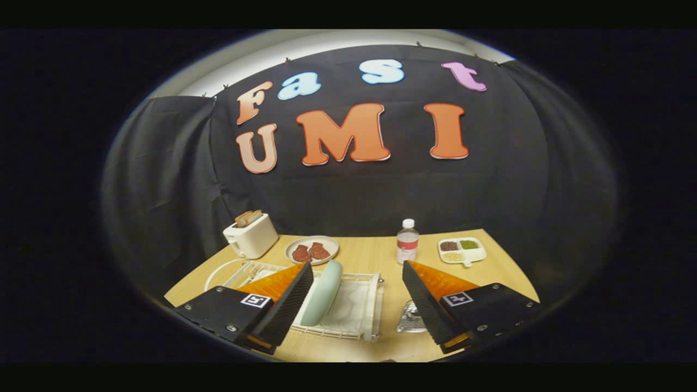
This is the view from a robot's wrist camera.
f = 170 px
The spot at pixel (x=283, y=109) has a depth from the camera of 60.3 centimeters.
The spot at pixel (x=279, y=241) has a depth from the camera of 72.2 centimeters.
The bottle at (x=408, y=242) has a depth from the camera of 46.4 centimeters.
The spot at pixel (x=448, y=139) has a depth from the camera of 52.6 centimeters.
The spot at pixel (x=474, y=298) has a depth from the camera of 6.5 centimeters.
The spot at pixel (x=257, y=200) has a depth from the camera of 78.9 centimeters.
